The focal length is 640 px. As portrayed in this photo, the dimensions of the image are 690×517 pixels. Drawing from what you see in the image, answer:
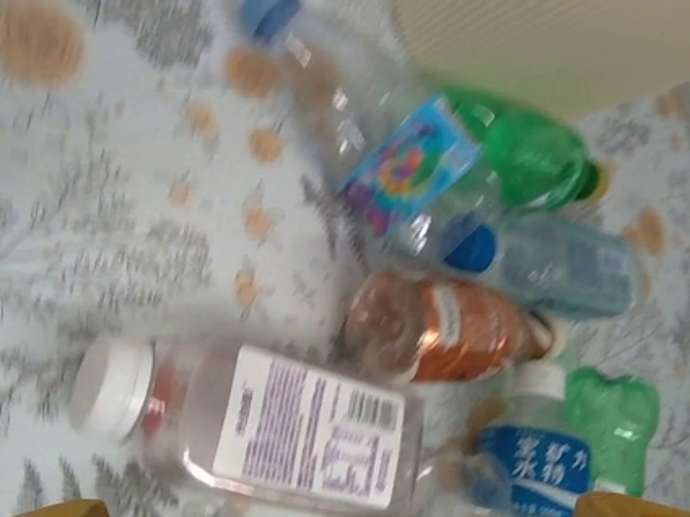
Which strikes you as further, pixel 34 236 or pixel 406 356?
pixel 406 356

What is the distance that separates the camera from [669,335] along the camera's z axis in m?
0.56

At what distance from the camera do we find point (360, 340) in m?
0.32

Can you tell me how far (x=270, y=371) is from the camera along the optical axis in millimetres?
265

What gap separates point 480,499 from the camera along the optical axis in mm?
311

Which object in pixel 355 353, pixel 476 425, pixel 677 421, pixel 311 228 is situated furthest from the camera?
pixel 677 421

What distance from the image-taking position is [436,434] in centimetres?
37.2

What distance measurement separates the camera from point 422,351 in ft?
0.97

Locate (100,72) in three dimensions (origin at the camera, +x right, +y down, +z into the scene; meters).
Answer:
(-0.110, -0.084, 0.289)

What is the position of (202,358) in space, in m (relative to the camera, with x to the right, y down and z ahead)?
(-0.057, 0.040, 0.254)

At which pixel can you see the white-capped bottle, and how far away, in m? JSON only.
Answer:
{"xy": [285, 428], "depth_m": 0.265}

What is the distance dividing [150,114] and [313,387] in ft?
0.48

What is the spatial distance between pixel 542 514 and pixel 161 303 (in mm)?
226

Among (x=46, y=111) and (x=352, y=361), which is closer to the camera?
(x=46, y=111)

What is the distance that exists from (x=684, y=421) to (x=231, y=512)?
46.0cm

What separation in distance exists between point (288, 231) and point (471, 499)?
0.16m

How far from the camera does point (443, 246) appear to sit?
338 mm

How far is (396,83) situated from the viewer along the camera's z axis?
39.5 centimetres
